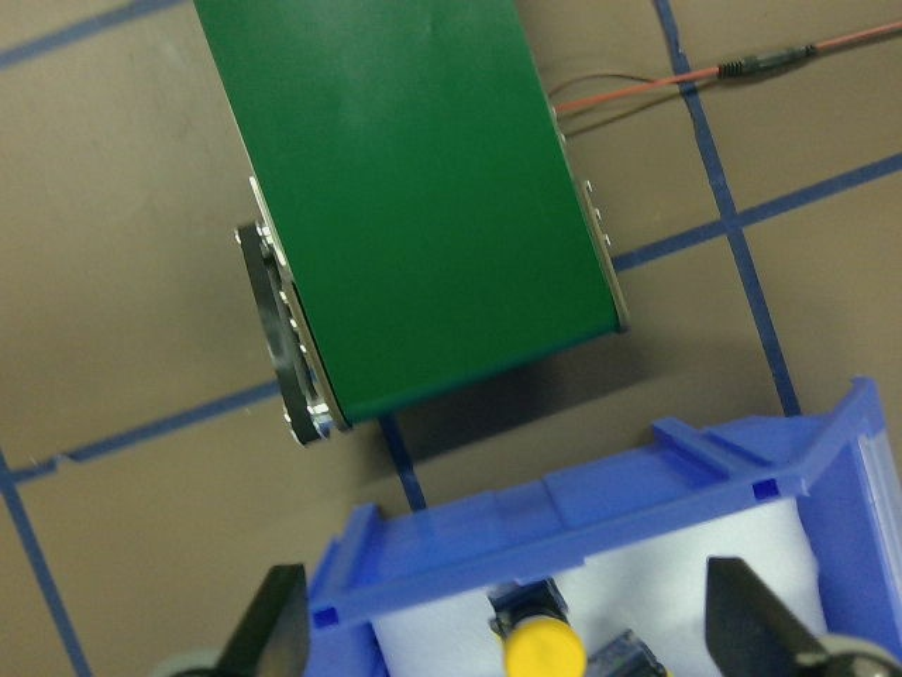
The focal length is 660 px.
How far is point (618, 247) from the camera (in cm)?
40.0
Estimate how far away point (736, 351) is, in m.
0.402
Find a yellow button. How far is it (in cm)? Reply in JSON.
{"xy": [543, 648], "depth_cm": 30.1}
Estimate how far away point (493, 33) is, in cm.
32.1
